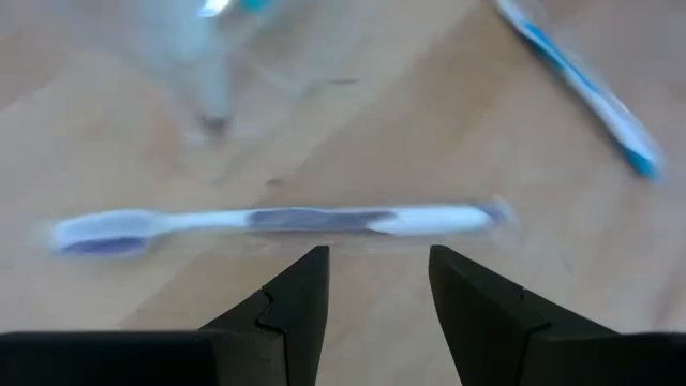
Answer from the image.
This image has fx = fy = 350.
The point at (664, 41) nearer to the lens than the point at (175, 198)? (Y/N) N
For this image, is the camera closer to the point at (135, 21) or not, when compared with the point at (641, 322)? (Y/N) Y
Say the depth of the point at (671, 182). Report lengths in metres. 0.210 meters
